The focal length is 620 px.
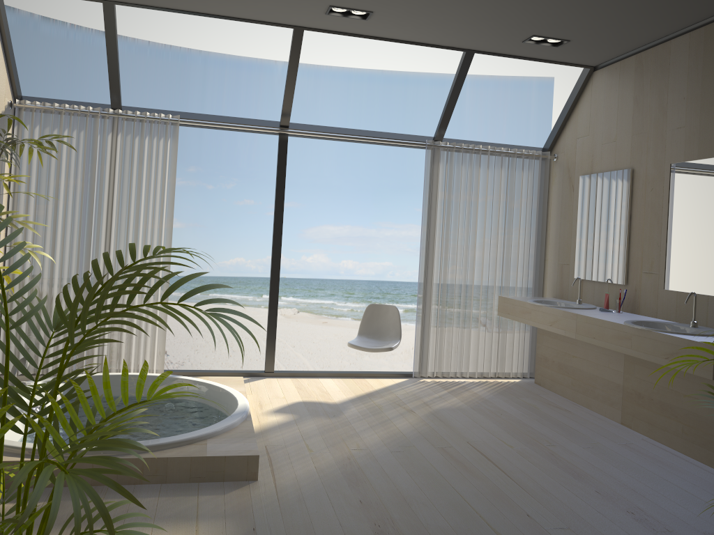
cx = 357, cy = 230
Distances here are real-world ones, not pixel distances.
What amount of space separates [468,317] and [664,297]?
67.7 inches

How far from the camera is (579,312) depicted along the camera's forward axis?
4387 mm

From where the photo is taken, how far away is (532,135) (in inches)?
611

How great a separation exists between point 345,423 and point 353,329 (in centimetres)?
1169

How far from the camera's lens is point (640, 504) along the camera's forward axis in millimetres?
2990

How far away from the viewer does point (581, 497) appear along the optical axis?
3042 millimetres

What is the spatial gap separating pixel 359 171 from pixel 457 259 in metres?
10.4

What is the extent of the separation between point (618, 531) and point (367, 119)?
13693 millimetres

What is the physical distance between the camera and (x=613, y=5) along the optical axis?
3.85 meters

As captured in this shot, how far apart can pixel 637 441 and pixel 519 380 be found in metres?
1.68

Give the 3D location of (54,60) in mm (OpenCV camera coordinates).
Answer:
(-6520, -3652, 13284)

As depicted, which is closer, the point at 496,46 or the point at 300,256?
the point at 496,46

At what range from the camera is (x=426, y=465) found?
3343mm

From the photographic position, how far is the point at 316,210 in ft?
51.2

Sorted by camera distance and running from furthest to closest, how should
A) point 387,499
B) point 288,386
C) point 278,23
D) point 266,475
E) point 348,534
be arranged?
1. point 288,386
2. point 278,23
3. point 266,475
4. point 387,499
5. point 348,534

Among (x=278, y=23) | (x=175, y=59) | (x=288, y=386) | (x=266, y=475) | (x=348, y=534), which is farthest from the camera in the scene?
(x=175, y=59)

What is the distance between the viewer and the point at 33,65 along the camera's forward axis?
13013mm

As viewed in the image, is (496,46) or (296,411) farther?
(496,46)

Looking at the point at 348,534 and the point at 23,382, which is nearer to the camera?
the point at 348,534

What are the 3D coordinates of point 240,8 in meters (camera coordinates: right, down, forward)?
(-0.80, -1.54, 4.27)

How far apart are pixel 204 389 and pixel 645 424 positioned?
2.98 m

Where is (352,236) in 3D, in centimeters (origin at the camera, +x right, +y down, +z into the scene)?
(-12, 15, 1566)

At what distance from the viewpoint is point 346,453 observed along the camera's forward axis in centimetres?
345
